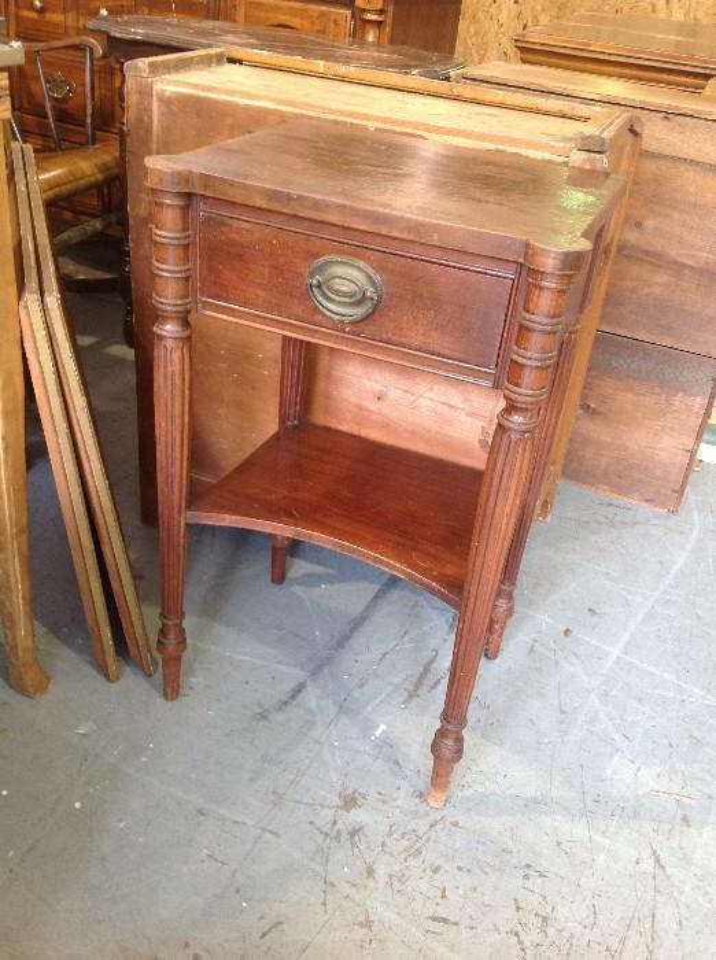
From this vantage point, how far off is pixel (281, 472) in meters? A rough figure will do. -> Its depth is about 1.9m.
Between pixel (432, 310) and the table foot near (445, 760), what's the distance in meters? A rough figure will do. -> They're about 0.6m apart.
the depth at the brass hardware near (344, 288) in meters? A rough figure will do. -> Somewhere near 1.5m.
